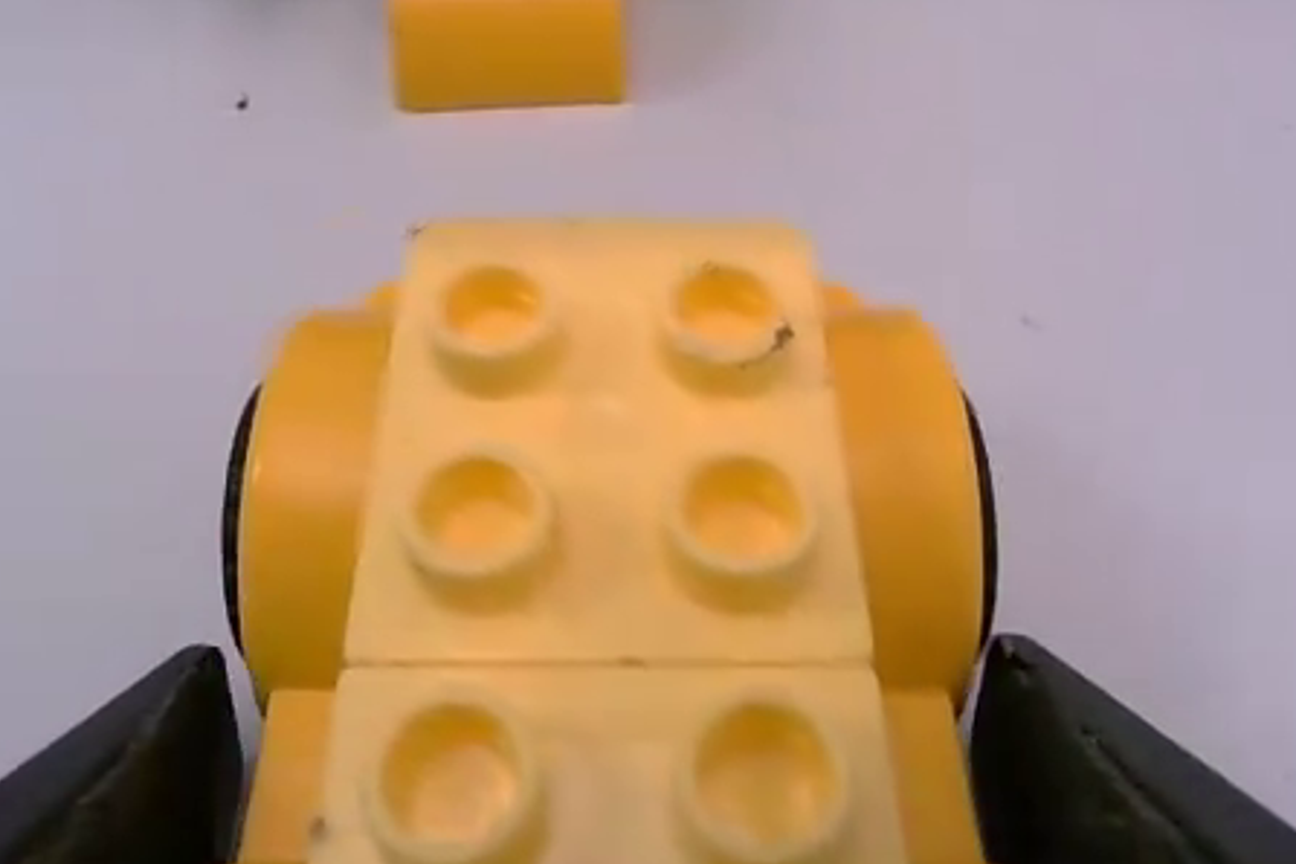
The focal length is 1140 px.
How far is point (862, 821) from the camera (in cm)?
6.4
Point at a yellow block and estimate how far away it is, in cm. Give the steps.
Location: (561, 819)
Endpoints: (323, 819), (894, 819)
Span in pixels = 894 - 323 = 571 px
Physical span ≈ 3.2 cm
Distance from the camera = focal length × physical span / span in pixels = 1140 × 3.2 / 571 = 6.4 cm
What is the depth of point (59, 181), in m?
0.154
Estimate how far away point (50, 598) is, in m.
0.113
